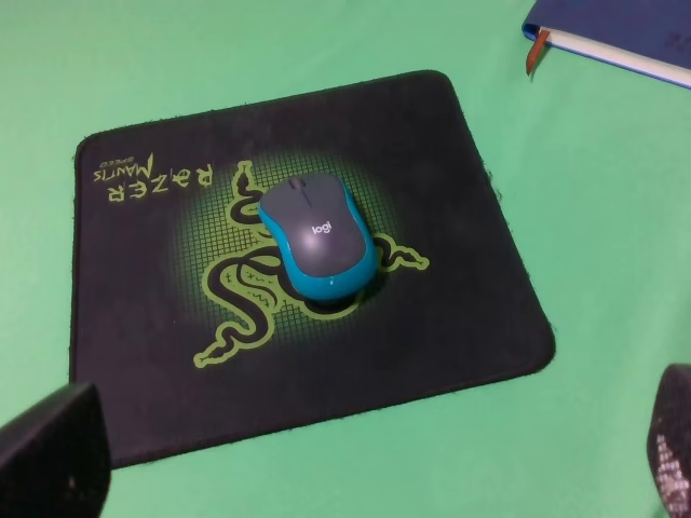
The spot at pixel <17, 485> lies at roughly 84 mm from the camera.
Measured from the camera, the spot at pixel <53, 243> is 418 mm away.
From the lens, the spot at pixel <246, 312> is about 381 mm away.
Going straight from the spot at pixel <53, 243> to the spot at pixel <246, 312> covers 139 mm.
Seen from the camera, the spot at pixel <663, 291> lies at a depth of 374 mm.
